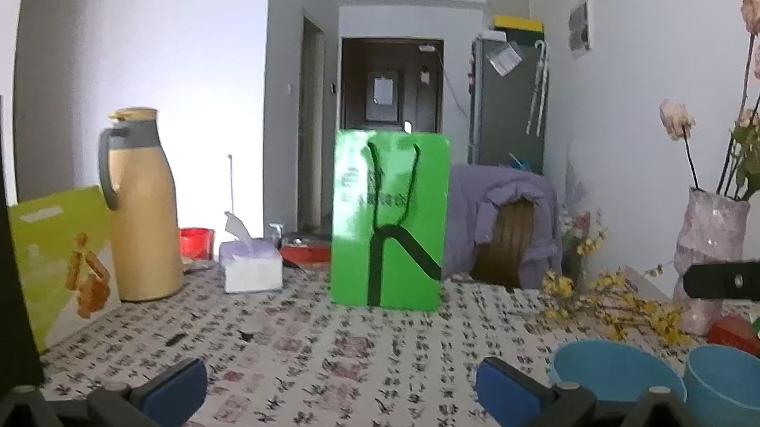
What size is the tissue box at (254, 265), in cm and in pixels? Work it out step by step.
Real size ≈ 10.7 cm
Edges: (222, 267), (281, 264)
Size in pixels = √((281 − 222)² + (267 − 264)²) = 59 px
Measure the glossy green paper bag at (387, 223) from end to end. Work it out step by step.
Real size ≈ 28.5 cm
Edges: (381, 306), (394, 132)
Size in pixels = √((394 − 381)² + (306 − 132)²) = 174 px
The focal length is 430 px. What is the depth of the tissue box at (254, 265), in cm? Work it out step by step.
Depth = focal length × real size ÷ size in pixels = 430 × 10.7 ÷ 59 = 78.0 cm
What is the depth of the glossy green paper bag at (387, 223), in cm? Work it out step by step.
Depth = focal length × real size ÷ size in pixels = 430 × 28.5 ÷ 174 = 70.4 cm
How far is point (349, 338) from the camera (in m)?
0.60
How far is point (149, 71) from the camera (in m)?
2.99
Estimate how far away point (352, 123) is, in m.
5.20
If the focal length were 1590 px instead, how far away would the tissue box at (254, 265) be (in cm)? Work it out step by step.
Depth = focal length × real size ÷ size in pixels = 1590 × 10.7 ÷ 59 = 288.4 cm
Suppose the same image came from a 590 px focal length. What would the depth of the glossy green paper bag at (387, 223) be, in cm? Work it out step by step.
Depth = focal length × real size ÷ size in pixels = 590 × 28.5 ÷ 174 = 96.6 cm
